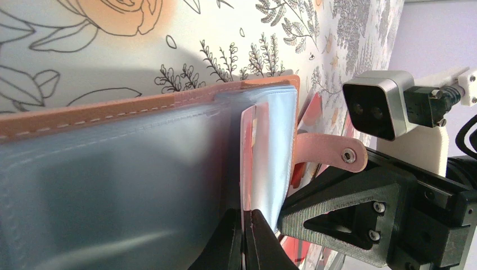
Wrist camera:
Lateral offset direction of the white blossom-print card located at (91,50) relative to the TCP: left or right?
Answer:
Left.
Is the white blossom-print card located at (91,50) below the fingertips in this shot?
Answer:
No.
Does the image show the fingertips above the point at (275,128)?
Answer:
No.
